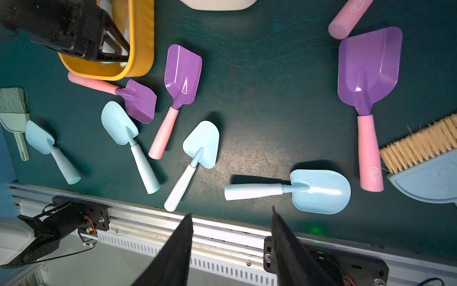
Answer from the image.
(1) If a plan requires the purple shovel near (366, 81) to be right of the gripper in the camera view, is that requirement met?
Solution: yes
(2) If pixels are streamed from the bottom row upward, does the brushed metal rail near (222, 232) arrive after the purple shovel near (366, 81)?
Solution: no
(3) If the light blue shovel near (309, 191) were shoved straight toward the brushed metal rail near (222, 232), which way would it slide in the camera's view, left or right?
Solution: left
(4) Cutting a taut straight cable from the camera to each object, which object, the purple shovel near (366, 81) or the brushed metal rail near (222, 232), gets the shorter cable?
Solution: the purple shovel
(5) Numbering them 1 and 2 from the left in this photo, which gets number 1, the brushed metal rail near (222, 232) or the purple shovel near (366, 81)?
Solution: the brushed metal rail
(6) If a portrait-mode effect kept the foreground crisp and blurred the background, which of the purple shovel near (366, 81) or the brushed metal rail near (222, 232) would end up sharper?
Solution: the purple shovel
